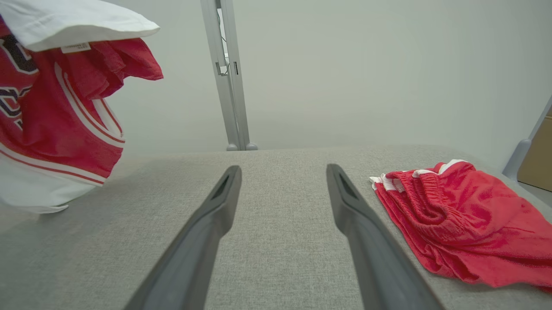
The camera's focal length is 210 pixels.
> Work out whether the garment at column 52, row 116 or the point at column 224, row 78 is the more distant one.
the point at column 224, row 78
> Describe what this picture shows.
Two gripper fingers reach over a grayish-beige surface with red and white fabric on the left and a crumpled red garment on the right, in front of a pale wall.
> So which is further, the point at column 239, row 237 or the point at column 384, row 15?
the point at column 384, row 15
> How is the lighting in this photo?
Soft, even indoor light
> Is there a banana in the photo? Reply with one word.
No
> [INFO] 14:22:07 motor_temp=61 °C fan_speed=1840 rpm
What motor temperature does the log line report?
61 °C
